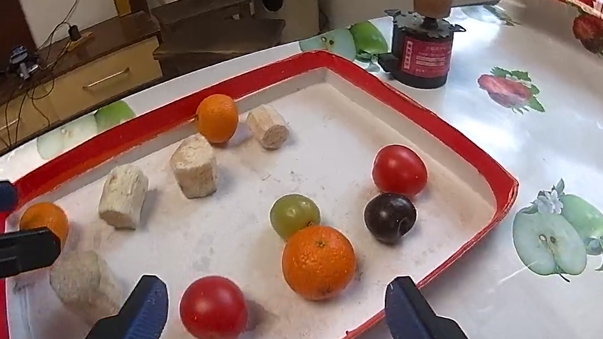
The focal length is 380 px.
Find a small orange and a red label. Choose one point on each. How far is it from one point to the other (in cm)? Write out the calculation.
Small orange: pixel (320, 257), depth ≈ 16.9 cm
Red label: pixel (424, 59), depth ≈ 29.8 cm
Offset in the image plane ≈ 18.1 cm
Depth offset = 29.8 - 16.9 = 12.9 cm
Straight-line distance = √(offset in the image plane² + depth offset²) = √(18.1² + 12.9²) = 22.2 cm
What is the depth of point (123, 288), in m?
0.20
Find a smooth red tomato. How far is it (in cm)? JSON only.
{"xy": [211, 303], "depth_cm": 16.0}
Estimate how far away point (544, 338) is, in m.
0.15
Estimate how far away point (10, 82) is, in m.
1.42
